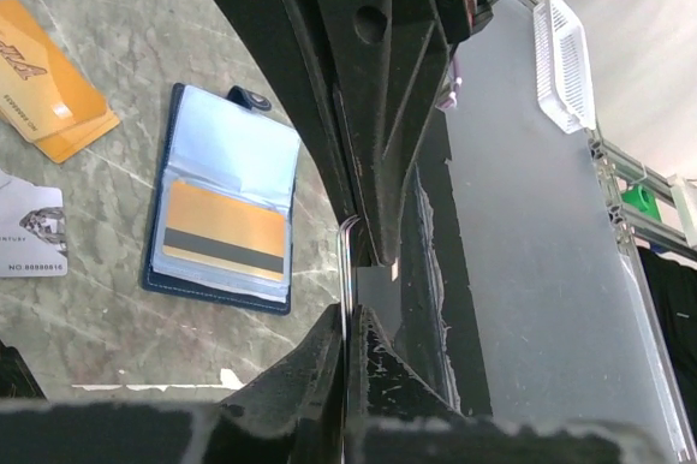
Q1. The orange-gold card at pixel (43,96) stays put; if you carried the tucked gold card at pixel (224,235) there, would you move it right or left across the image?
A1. left

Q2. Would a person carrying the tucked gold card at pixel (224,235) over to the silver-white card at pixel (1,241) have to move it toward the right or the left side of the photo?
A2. left

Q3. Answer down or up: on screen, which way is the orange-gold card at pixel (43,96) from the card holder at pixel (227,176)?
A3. up

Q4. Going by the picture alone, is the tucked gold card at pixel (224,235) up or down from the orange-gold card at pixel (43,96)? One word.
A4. down

